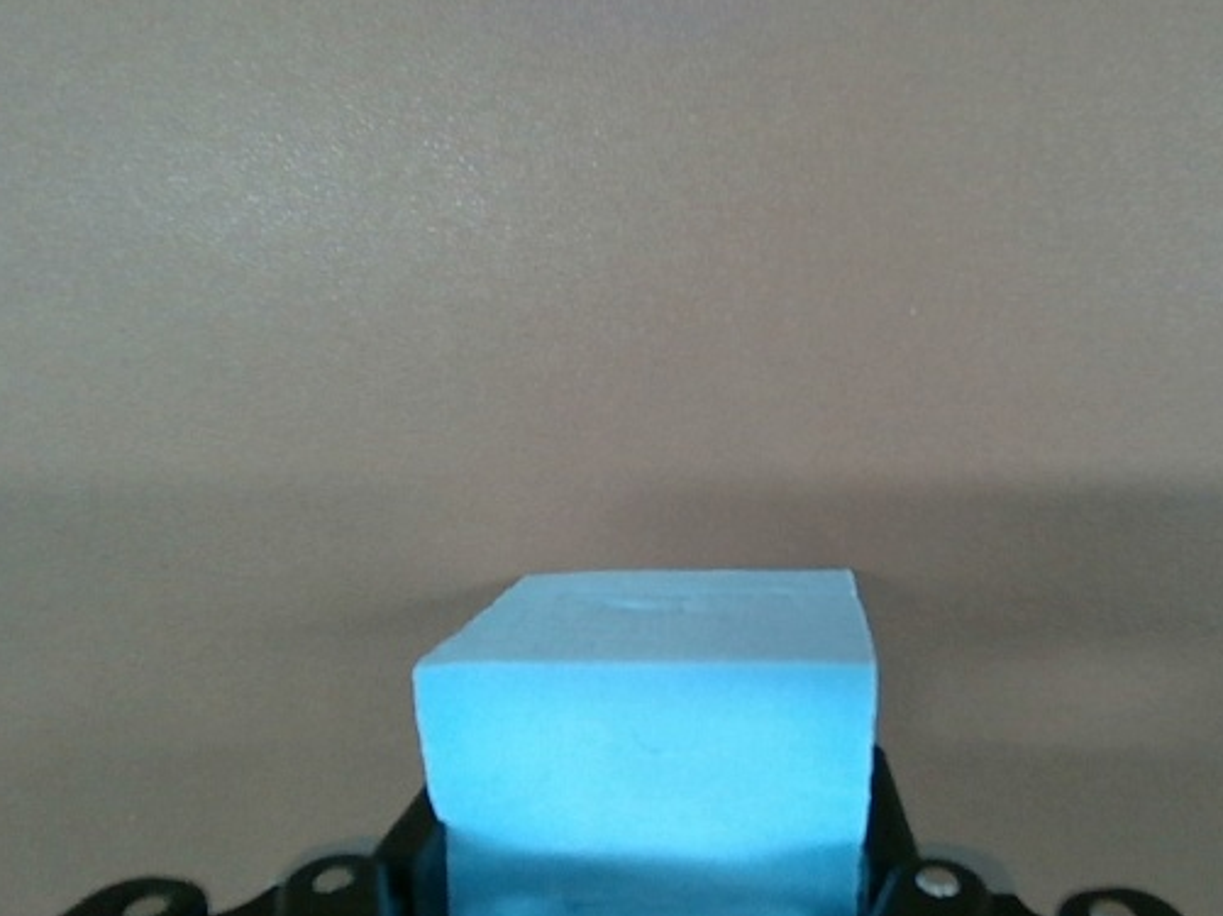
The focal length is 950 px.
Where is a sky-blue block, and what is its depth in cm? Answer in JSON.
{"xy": [645, 738], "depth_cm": 12.0}
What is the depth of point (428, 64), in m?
0.169
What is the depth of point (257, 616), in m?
0.179
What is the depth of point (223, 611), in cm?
17.9
